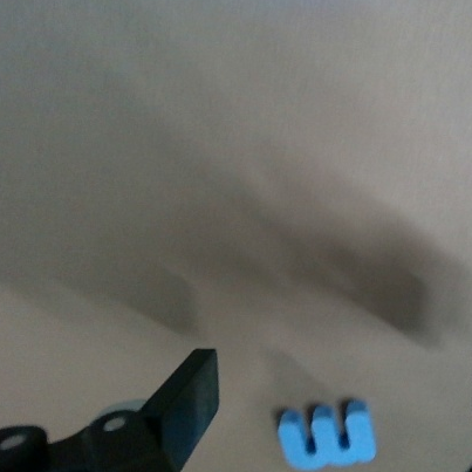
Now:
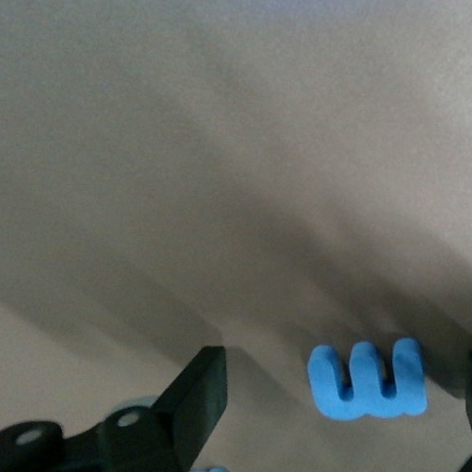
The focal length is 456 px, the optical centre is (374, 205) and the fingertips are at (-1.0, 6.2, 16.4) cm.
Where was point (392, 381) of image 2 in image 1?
[347, 435]
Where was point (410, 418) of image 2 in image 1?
[362, 465]
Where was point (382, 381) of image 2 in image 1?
[339, 435]
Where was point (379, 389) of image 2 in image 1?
[337, 442]
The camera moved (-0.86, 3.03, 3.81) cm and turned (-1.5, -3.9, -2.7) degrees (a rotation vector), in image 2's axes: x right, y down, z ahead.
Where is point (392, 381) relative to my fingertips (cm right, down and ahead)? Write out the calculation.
Match in image 1: (347, 435)
Lens distortion: small
With the camera's turn undone = (347, 435) rotated by (1.5, 3.9, 2.7) degrees = (368, 419)
Shift in y = 419 − 381 = 38 px
Pixels from centre = 419 − 205 = 214 px
Depth = (focal length × move down − pixels from centre × move ahead) / shift = (456 × 3.03 − 214 × 3.81) / 38 = (1381.68 − 815.34) / 38 = 566.34 / 38 = 14.9 cm
Right of the camera = (x − centre x) × depth / focal length = (392 − 374) × 14.9 / 456 = 0.6 cm
Down from the camera = (y − centre y) × depth / focal length = (381 − 205) × 14.9 / 456 = 5.8 cm
From the fingertips = (right, down, depth) − fingertips = (0.6, 5.8, 14.9) − (-1.0, 6.2, 16.4) = (1.6, -0.4, -1.5) cm
Between the fingers? yes
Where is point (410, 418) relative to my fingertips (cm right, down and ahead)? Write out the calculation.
Match in image 1: (362, 465)
Lens distortion: small
With the camera's turn undone = (362, 465) rotated by (1.5, 3.9, 2.7) degrees = (381, 449)
Shift in y = 449 − 418 = 31 px
Pixels from centre = 449 − 205 = 244 px
Depth = (focal length × move down − pixels from centre × move ahead) / shift = (456 × 3.03 − 244 × 3.81) / 31 = (1381.68 − 929.64) / 31 = 452.04 / 31 = 14.6 cm
Right of the camera = (x − centre x) × depth / focal length = (410 − 374) × 14.6 / 456 = 1.2 cm
Down from the camera = (y − centre y) × depth / focal length = (418 − 205) × 14.6 / 456 = 6.8 cm
From the fingertips = (right, down, depth) − fingertips = (1.2, 6.8, 14.6) − (-1.0, 6.2, 16.4) = (2.2, 0.6, -1.8) cm
Between the fingers? maybe
